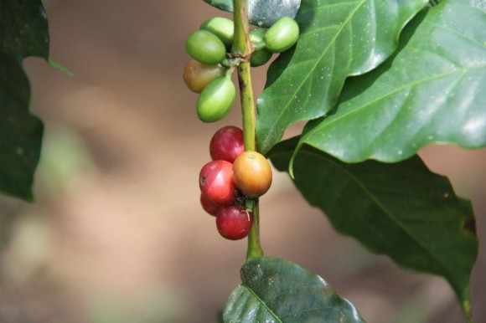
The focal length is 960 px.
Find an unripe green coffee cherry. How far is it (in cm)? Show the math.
Position in the image: (216, 99)
Endpoints: (203, 120), (230, 78)
Span in pixels = sqrt((230 - 203)^2 + (120 - 78)^2) = 50 px
Physical span ≈ 1.5 cm
Distance from the camera = focal length * physical span / span in pixels = 960 * 1.5 / 50 = 28.8 cm
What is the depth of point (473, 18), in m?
0.29
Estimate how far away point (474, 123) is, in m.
0.27
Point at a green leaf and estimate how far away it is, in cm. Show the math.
Position in the image: (391, 211)
Endpoints: (276, 147), (475, 258)
Span in pixels = sqrt((475 - 276)^2 + (258 - 147)^2) = 228 px
Physical span ≈ 8.5 cm
Distance from the camera = focal length * physical span / span in pixels = 960 * 8.5 / 228 = 35.8 cm
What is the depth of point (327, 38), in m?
0.29
